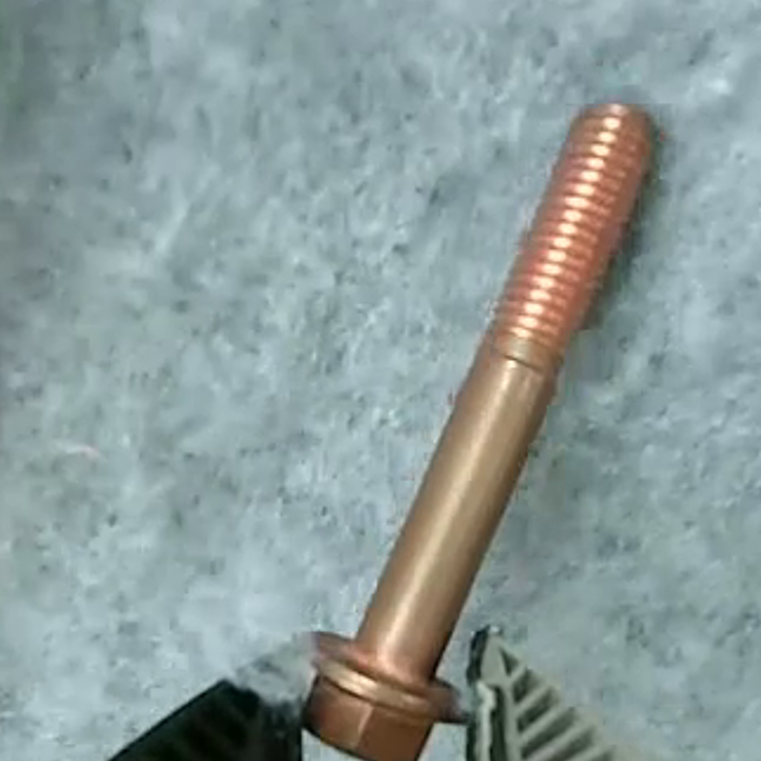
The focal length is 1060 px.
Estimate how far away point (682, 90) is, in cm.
11.5
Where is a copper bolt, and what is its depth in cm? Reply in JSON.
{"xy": [380, 696], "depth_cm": 11.8}
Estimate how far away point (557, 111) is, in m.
0.115
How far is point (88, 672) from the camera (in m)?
0.147
